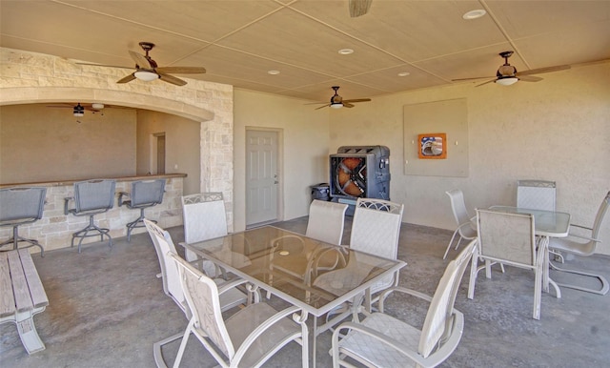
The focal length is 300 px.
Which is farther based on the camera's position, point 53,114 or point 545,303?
point 53,114

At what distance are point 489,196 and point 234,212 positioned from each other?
4468 mm

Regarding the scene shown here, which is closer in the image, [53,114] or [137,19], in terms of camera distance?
[137,19]

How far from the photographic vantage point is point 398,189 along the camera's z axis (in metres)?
6.30

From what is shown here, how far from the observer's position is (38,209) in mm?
3965

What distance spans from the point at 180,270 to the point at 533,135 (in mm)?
5325

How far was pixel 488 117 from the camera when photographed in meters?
5.09

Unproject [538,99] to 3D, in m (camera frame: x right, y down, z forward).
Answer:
(3.54, -1.28, 4.60)

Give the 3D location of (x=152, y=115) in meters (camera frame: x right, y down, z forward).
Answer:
(-3.83, -1.72, 7.67)

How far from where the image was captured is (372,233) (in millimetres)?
2732

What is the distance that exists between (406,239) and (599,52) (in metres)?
3.46

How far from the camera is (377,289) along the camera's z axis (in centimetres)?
241

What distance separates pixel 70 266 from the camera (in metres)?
3.88

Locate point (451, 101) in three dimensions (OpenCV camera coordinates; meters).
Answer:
(2.62, -1.48, 5.45)

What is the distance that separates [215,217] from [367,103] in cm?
455

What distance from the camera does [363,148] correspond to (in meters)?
6.23

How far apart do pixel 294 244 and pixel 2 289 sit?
2321mm

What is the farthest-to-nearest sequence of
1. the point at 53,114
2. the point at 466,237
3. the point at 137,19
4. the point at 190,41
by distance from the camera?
the point at 53,114 → the point at 466,237 → the point at 190,41 → the point at 137,19

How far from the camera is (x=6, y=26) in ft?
9.21

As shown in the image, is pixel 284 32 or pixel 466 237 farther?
pixel 466 237

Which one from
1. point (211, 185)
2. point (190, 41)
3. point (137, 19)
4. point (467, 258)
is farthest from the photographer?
point (211, 185)

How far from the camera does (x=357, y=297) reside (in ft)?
7.17

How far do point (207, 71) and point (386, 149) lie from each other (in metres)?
3.72
